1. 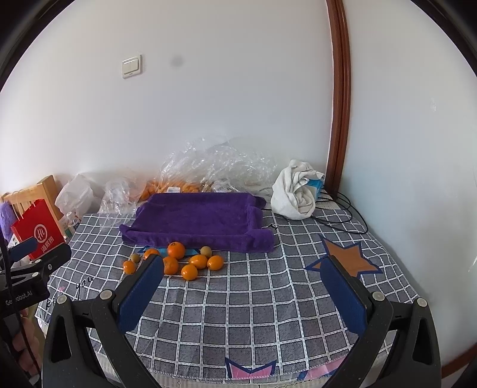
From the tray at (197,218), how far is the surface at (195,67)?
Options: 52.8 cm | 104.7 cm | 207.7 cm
52.8 cm
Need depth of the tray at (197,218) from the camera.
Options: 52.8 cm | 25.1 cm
52.8 cm
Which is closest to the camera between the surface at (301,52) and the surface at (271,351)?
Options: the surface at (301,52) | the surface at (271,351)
the surface at (271,351)
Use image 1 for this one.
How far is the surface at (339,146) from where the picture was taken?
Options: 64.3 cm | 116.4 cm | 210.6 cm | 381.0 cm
64.3 cm
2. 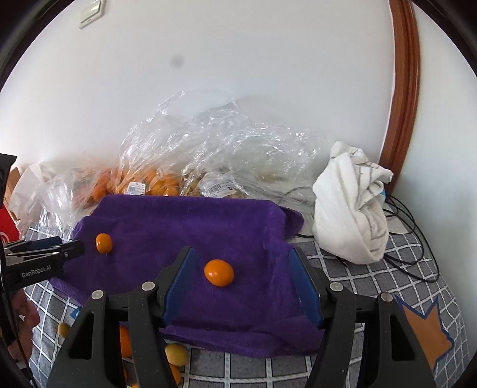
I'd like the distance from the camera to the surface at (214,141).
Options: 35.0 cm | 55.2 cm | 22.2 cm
35.0 cm
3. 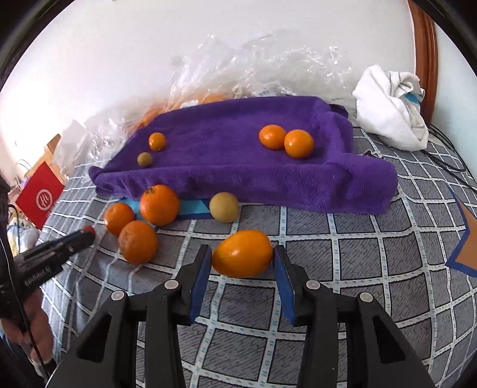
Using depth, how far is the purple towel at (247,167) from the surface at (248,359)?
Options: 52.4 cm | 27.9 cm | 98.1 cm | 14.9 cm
14.9 cm
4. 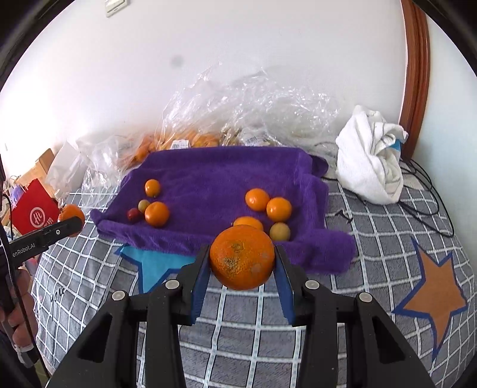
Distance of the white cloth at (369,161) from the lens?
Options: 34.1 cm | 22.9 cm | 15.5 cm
22.9 cm
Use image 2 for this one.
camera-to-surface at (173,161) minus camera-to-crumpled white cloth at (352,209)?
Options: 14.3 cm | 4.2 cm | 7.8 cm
14.3 cm
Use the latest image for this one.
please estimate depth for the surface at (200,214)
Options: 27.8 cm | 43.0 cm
27.8 cm
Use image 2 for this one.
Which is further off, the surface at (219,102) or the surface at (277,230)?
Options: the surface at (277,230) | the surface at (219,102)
the surface at (219,102)
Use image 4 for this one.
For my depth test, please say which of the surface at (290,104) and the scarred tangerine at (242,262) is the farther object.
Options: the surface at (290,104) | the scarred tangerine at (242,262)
the surface at (290,104)
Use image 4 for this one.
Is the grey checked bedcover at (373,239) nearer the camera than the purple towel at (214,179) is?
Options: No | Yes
Yes
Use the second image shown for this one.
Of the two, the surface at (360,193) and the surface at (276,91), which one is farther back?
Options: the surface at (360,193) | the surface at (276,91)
the surface at (276,91)
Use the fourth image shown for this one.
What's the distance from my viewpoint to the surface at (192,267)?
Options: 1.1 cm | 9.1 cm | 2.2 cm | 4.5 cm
9.1 cm
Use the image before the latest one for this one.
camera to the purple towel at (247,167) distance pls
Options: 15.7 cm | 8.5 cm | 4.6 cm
15.7 cm
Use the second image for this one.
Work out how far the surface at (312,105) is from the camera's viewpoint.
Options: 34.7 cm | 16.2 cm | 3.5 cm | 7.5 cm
34.7 cm
